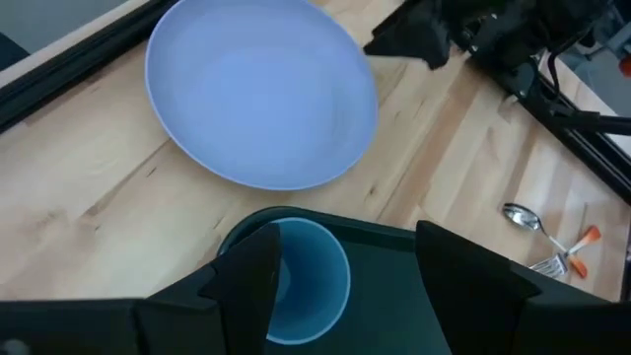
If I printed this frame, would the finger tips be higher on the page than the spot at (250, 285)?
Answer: yes
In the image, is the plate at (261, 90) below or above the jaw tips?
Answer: above
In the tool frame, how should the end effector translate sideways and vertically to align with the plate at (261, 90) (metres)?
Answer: 0.078 m to the left, 0.028 m up
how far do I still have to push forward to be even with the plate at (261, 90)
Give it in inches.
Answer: approx. 11.5 in
